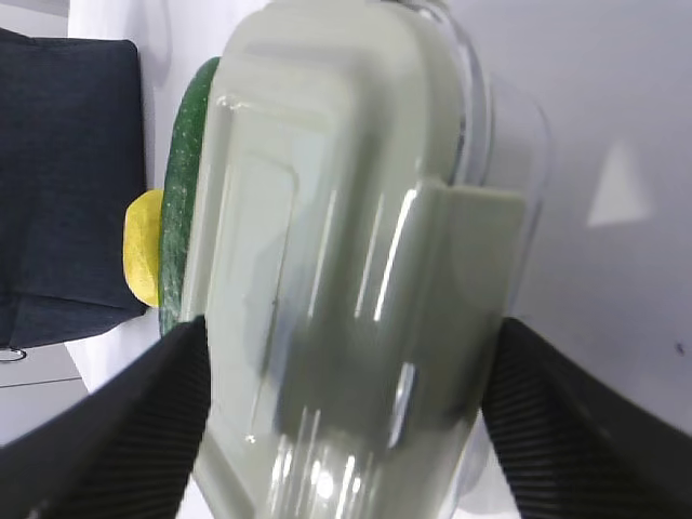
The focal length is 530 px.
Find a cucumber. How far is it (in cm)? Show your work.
Position in the image: (188, 129)
Edges: (160, 325), (200, 68)
Size in the image = √((200 − 160)² + (325 − 68)²) = 260 px
Real size ≈ 12.8 cm
Depth = focal length × real size ÷ size in the image = 530 × 12.8 ÷ 260 = 26.1 cm
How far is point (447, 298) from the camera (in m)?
0.093
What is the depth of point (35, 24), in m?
1.094
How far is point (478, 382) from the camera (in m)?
0.106
